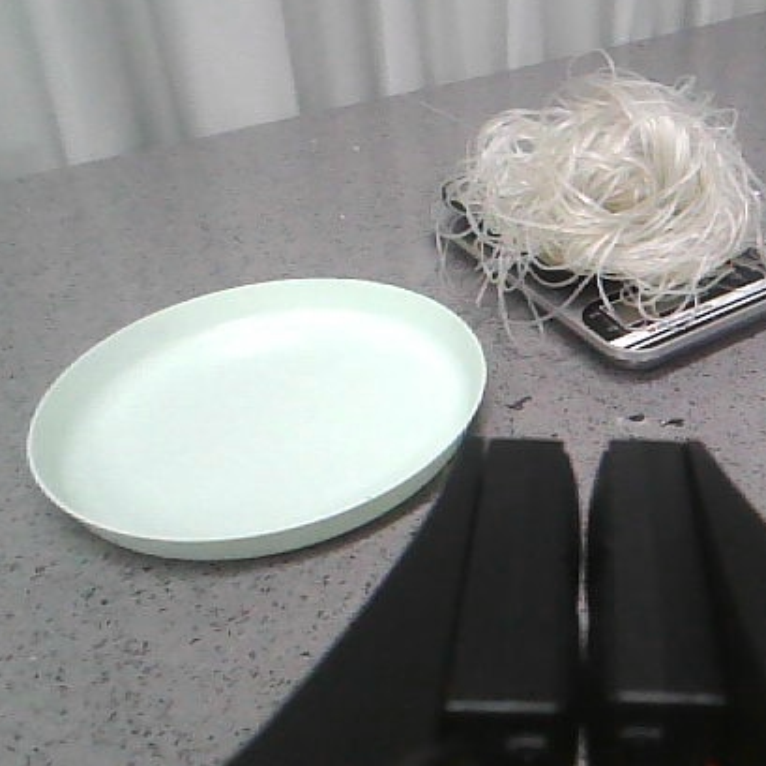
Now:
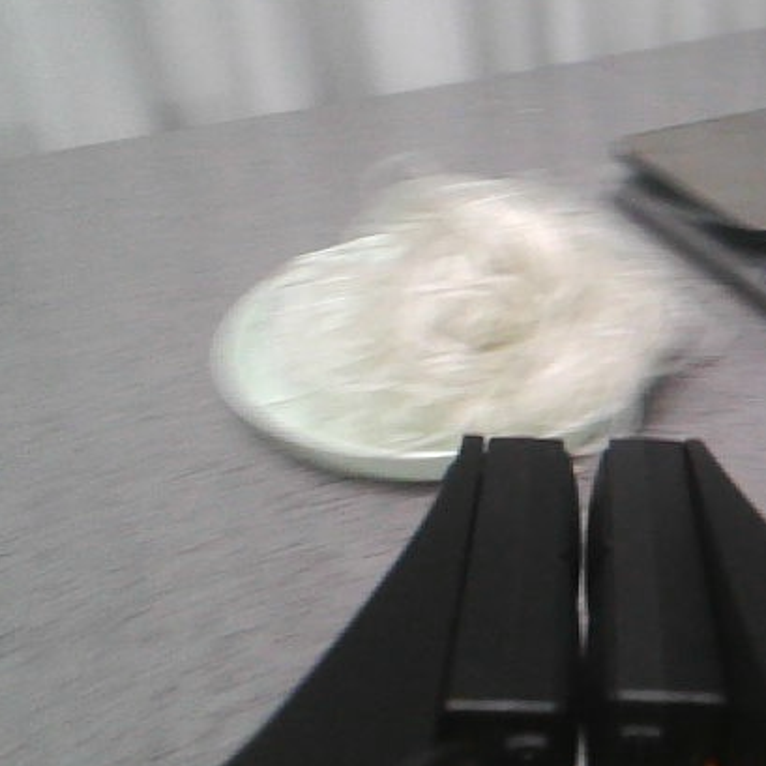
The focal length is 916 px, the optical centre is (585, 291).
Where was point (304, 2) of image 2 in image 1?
[112, 47]
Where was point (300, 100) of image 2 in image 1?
[112, 146]
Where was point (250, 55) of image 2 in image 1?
[55, 104]
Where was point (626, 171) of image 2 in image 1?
[451, 208]
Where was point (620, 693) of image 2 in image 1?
on the gripper
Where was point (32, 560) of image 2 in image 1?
out of view
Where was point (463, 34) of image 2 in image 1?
[285, 71]
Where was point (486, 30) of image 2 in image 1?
[310, 65]
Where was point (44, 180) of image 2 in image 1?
out of view
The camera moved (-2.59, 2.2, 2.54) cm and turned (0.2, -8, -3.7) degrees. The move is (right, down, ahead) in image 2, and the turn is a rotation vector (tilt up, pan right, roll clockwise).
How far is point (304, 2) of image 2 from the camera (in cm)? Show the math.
Same point in image 1: (112, 47)
Lens distortion: small
With the camera's turn undone = (112, 47) rotated by (-0.2, 8, 3.7) degrees = (280, 40)
Disparity in y = 40 − 2 = 38 px
Pixels from centre = 40 − 291 = -251 px
Depth = (focal length × move down − pixels from centre × move ahead) / disparity = (916 × 2.2 − (-251) × 2.54) / 38 = (2015.2 − (-637.54)) / 38 = 2652.74 / 38 = 69.8 cm
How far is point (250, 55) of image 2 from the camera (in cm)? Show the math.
Same point in image 1: (55, 104)
Lens distortion: small
With the camera's turn undone = (55, 104) rotated by (-0.2, 8, 3.7) degrees = (226, 92)
Disparity in y = 92 − 55 = 37 px
Pixels from centre = 92 − 291 = -199 px
Depth = (focal length × move down − pixels from centre × move ahead) / disparity = (916 × 2.2 − (-199) × 2.54) / 37 = (2015.2 − (-505.46)) / 37 = 2520.66 / 37 = 68.1 cm
